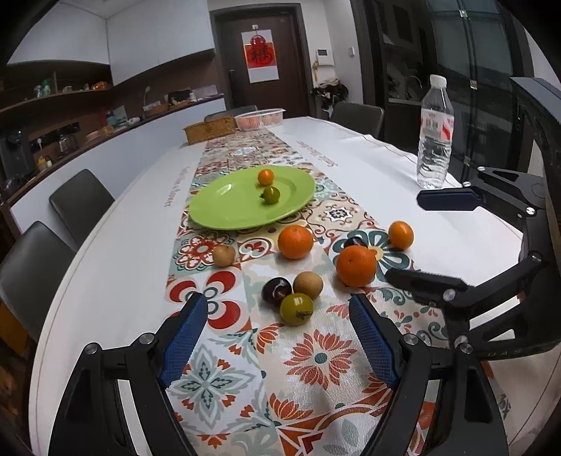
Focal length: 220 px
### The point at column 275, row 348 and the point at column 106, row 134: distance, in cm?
~223.4 cm.

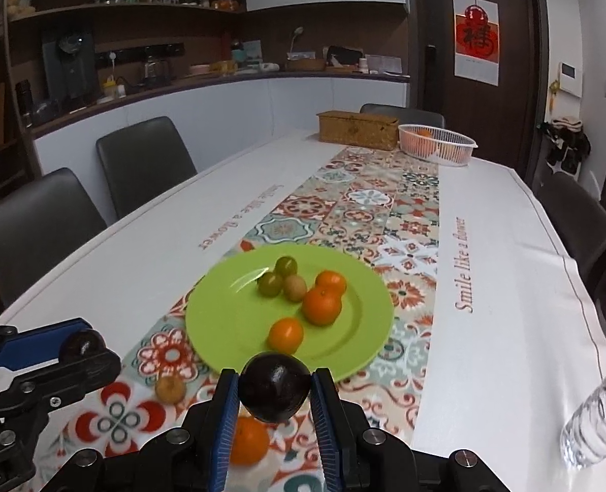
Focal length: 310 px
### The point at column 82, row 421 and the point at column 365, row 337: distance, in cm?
~29.0 cm.

